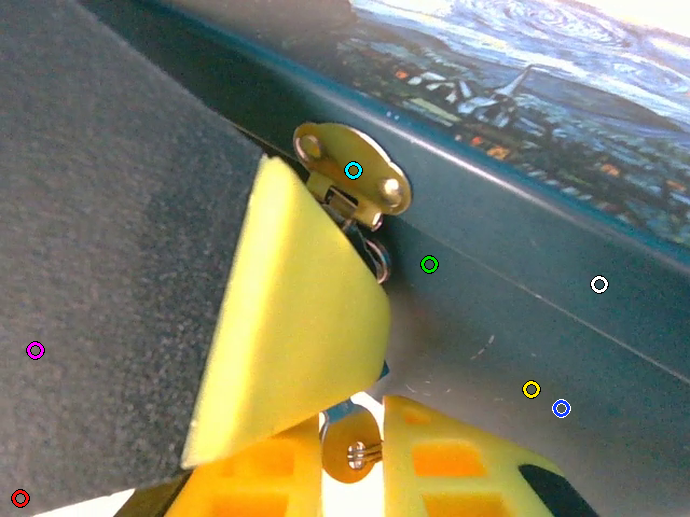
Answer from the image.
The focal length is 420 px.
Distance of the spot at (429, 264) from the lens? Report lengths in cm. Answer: 8.1 centimeters.
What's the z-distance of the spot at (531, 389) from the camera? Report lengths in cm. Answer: 8.8 centimeters.
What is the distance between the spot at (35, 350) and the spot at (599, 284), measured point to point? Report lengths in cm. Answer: 7.0 centimeters.
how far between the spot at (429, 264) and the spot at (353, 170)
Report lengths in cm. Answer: 2.4 centimeters.
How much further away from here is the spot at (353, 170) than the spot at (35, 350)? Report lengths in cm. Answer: 3.2 centimeters.
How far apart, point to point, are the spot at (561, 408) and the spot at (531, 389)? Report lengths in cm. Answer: 0.7 centimeters.
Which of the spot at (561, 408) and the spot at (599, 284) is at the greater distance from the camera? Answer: The spot at (561, 408).
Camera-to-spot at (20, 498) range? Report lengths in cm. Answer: 3.8 centimeters.
